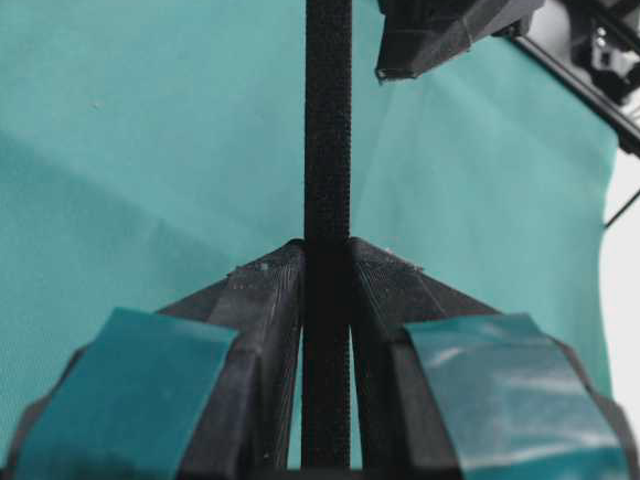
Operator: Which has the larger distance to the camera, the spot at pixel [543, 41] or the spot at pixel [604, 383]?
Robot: The spot at pixel [543, 41].
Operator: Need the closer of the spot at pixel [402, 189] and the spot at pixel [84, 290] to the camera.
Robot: The spot at pixel [84, 290].
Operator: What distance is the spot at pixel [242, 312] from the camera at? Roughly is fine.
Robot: 4 in.
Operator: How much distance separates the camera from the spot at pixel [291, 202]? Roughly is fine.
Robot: 18 in.
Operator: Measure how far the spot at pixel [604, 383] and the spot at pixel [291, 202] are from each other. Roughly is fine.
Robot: 11 in.
